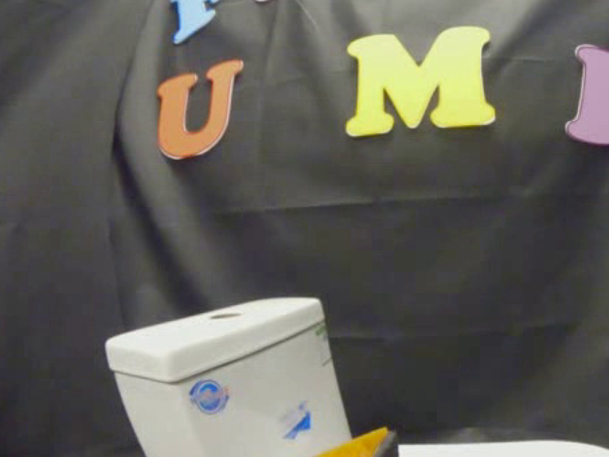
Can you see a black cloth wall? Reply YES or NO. YES
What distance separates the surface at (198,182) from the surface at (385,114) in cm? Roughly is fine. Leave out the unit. 63
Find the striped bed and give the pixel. striped bed not visible
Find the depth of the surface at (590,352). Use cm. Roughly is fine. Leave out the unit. 91
